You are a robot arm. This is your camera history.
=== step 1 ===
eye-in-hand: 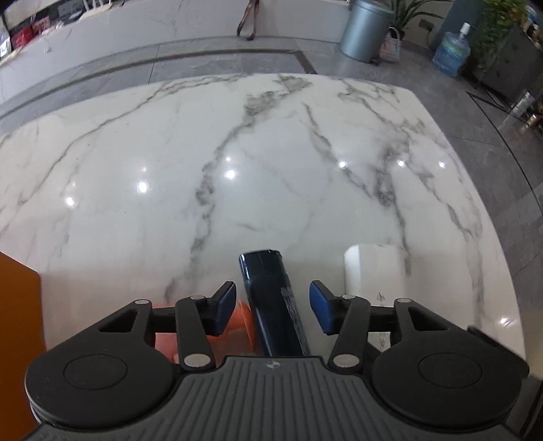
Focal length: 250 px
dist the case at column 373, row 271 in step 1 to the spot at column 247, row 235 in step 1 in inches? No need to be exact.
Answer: Just about 4 inches.
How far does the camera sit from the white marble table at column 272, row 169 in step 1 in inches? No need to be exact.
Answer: The depth is 10 inches.
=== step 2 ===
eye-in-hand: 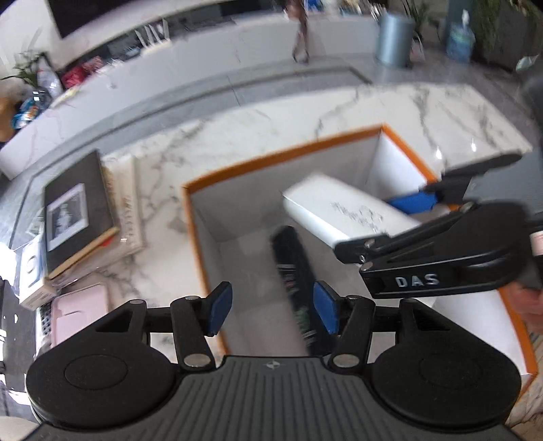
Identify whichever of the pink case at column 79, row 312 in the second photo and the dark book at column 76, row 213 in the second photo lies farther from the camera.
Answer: The dark book, by depth.
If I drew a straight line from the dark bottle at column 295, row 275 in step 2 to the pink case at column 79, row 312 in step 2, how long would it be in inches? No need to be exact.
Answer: Estimated: 11 inches.
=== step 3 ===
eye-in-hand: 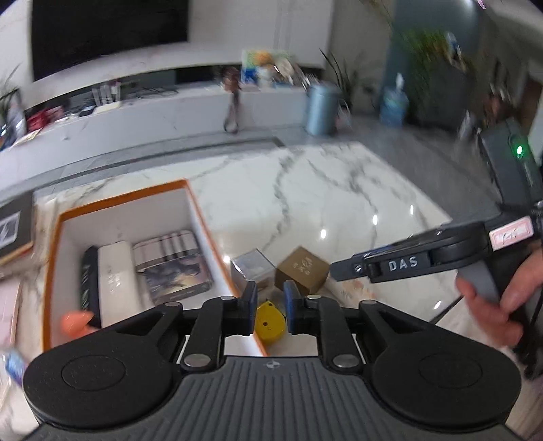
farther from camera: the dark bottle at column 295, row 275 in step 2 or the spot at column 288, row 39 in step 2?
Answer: The spot at column 288, row 39 in step 2 is the farther one.
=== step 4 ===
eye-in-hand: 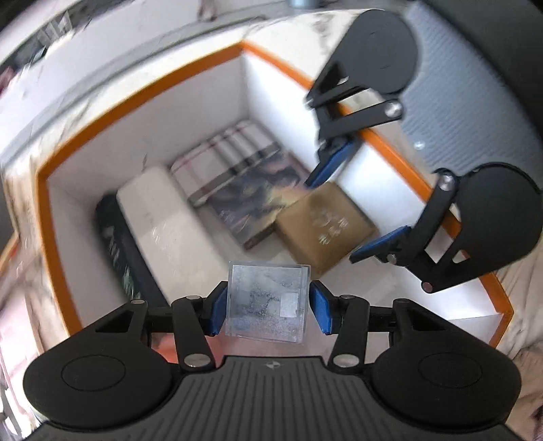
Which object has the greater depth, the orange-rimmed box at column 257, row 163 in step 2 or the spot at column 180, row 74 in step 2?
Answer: That's the spot at column 180, row 74 in step 2.
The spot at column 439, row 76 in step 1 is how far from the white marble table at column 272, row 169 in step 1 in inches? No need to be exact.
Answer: Straight line: 77 inches.
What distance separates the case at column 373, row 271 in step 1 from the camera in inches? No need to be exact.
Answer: 8 inches.
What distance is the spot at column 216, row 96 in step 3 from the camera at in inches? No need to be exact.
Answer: 57 inches or so.
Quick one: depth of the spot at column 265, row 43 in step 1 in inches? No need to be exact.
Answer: Close to 42 inches.
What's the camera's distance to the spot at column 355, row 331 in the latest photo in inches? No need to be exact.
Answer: Around 3 inches.
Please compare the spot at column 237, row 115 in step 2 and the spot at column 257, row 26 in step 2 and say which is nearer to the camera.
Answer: That's the spot at column 237, row 115 in step 2.
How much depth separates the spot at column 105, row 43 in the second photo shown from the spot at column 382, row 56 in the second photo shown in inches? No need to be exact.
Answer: Around 10 inches, I think.
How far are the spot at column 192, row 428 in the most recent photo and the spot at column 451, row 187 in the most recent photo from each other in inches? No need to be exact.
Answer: ~4 inches
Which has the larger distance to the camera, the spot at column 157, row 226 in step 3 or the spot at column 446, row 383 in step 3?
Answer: I'd go with the spot at column 157, row 226 in step 3.
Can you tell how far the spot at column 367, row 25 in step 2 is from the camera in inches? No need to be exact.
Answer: The depth is 46 inches.
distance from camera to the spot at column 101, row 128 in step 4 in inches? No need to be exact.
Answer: Depth: 6 inches.
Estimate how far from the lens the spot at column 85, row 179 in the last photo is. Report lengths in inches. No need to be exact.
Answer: It's roughly 7 inches from the lens.
